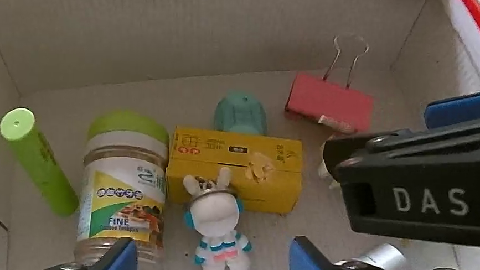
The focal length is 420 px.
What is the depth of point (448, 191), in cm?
7.7
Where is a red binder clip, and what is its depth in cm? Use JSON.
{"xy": [336, 106], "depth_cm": 23.5}
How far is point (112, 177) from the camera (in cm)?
19.2
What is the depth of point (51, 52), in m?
0.237
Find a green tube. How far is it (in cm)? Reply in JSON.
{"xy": [19, 131], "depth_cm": 16.1}
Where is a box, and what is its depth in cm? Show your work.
Position in the image: (266, 166)
Edges: (168, 163), (302, 177)
Size in pixels = √((302 − 168)² + (177 − 163)²) = 135 px
Actual size ≈ 6.9 cm
Depth = focal length × actual size / size in pixels = 420 × 6.9 / 135 = 21.5 cm
